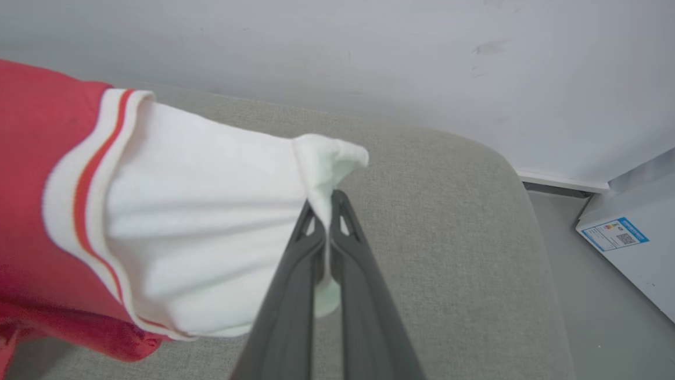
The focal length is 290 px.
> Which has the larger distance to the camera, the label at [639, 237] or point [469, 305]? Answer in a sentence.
Of the two, the label at [639, 237] and point [469, 305], the farther is the label at [639, 237].
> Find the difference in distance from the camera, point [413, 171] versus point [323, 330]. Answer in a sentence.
Along the optical axis, point [413, 171] lies beyond point [323, 330] by 9.6 cm.
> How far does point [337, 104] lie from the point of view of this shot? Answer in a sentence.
Point [337, 104] lies at roughly 53.6 cm from the camera.
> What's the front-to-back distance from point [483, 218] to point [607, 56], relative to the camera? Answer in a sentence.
With point [483, 218] set to zero depth, point [607, 56] sits at 10.5 cm.
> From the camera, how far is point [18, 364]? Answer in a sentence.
The distance between the lens and point [18, 364] is 17.5 cm.
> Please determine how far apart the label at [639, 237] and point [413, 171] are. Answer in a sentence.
The estimated distance from point [413, 171] to the label at [639, 237] is 65.2 cm.
